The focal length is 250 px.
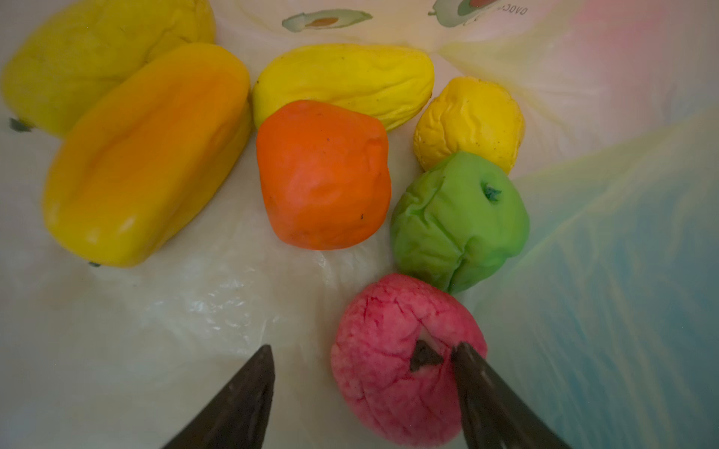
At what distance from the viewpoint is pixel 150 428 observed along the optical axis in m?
0.12

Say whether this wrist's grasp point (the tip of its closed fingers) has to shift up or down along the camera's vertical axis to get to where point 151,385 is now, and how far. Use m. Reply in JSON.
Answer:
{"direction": "down", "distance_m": 0.026}

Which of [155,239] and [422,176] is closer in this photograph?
[155,239]

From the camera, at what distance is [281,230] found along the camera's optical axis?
0.422 feet

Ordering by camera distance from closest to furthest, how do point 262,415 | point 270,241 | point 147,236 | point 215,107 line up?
1. point 262,415
2. point 147,236
3. point 215,107
4. point 270,241

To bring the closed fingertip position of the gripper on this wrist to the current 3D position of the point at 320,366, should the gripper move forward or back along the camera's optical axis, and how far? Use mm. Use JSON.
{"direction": "forward", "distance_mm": 49}

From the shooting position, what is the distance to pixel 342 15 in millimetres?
244

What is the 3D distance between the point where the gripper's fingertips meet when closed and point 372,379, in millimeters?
12

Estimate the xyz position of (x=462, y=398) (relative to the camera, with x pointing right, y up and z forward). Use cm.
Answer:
(3.4, -5.8, 8.5)

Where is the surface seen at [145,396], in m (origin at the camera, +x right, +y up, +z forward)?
(-0.103, -0.080, 0.120)

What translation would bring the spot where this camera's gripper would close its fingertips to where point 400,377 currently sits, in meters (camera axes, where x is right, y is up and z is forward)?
(0.016, -0.008, 0.004)

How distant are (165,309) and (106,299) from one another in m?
0.03

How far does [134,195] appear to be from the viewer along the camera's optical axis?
110 millimetres

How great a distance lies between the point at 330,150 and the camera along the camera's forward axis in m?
0.12

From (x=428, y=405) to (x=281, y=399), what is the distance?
0.268 feet

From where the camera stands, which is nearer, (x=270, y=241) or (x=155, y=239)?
(x=155, y=239)

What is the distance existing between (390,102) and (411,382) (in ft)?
0.49

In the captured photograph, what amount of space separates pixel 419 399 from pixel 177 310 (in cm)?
12.6

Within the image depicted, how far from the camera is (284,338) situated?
143mm

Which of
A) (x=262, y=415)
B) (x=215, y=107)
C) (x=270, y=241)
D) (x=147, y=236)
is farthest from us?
(x=270, y=241)

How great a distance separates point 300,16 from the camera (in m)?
0.23

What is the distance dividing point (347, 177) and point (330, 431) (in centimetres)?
12.7

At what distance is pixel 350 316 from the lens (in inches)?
4.41

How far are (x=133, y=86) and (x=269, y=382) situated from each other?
0.14m

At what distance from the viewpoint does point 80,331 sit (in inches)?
4.75

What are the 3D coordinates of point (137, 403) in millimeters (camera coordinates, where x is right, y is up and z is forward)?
(-105, -83, 118)
